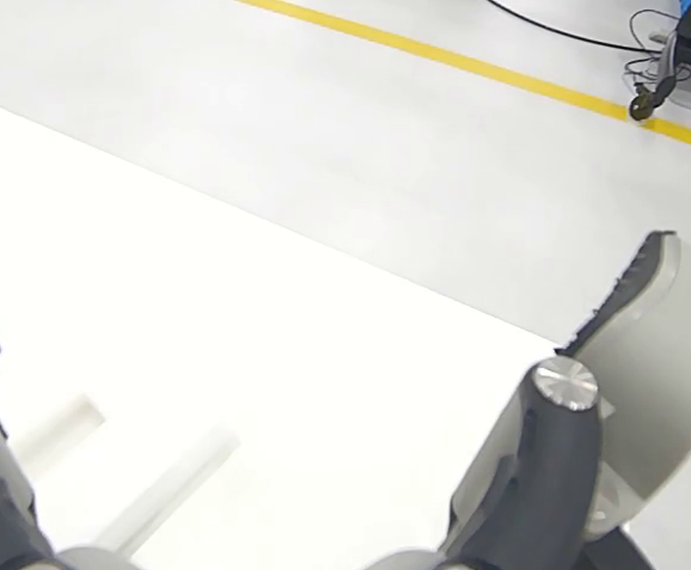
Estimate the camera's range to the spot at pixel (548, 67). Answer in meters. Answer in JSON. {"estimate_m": 1.889}
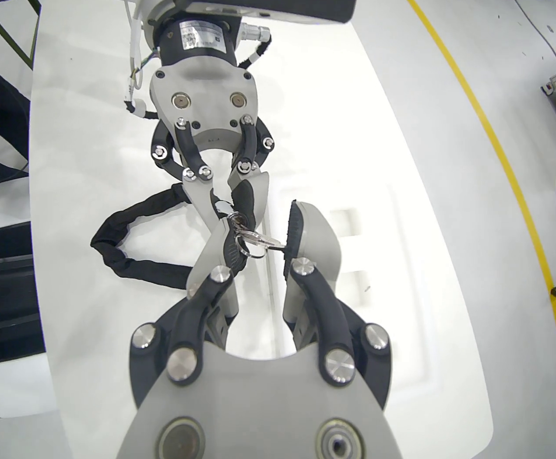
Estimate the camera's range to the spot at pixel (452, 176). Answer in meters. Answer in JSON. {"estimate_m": 1.174}
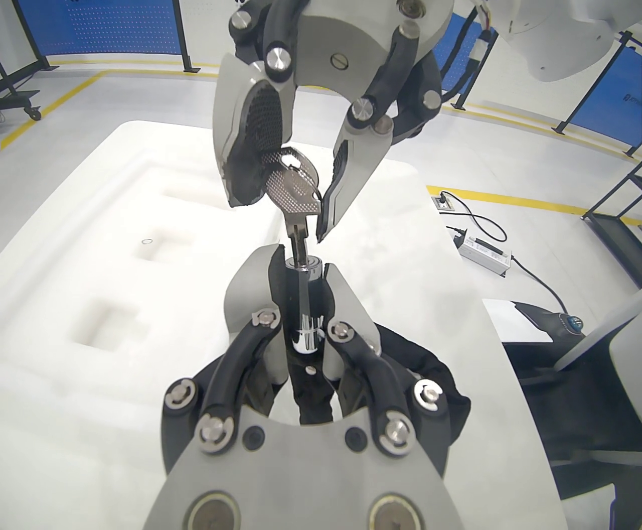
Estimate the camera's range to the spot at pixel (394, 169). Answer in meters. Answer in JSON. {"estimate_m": 0.477}
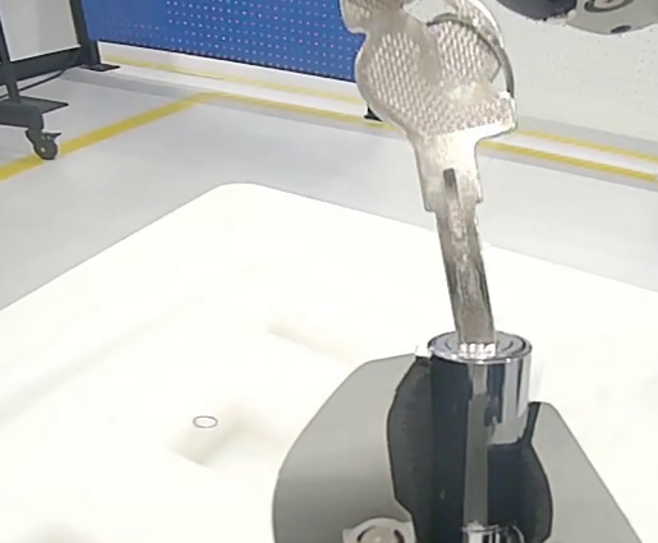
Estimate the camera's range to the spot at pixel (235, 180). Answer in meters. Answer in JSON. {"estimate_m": 2.332}
